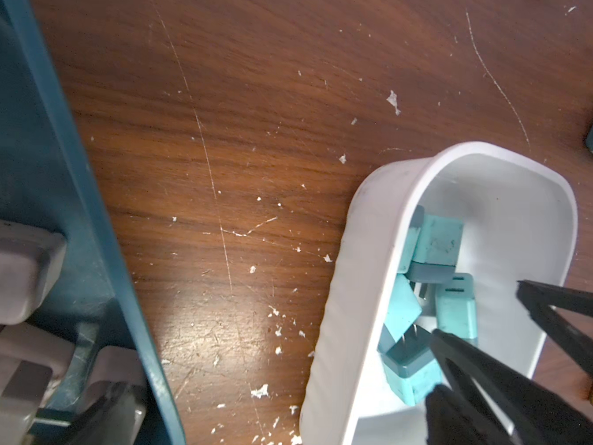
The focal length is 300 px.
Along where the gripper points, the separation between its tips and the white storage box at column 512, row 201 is 13.8cm.
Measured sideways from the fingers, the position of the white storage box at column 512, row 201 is 17.9cm right.
